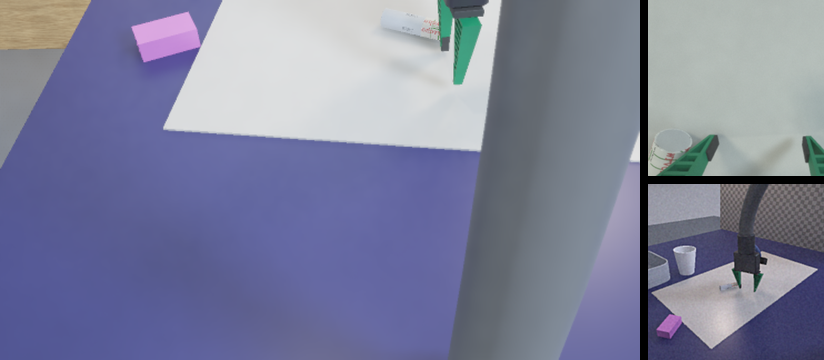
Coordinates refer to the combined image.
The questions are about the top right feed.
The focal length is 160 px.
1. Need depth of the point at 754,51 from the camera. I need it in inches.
3.2 inches
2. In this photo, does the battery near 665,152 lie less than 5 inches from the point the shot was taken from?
Yes
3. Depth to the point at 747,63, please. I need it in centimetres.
8.3 centimetres
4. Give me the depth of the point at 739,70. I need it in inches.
3.3 inches
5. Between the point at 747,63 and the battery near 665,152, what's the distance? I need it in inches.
2.4 inches
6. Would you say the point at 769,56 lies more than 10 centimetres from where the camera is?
No
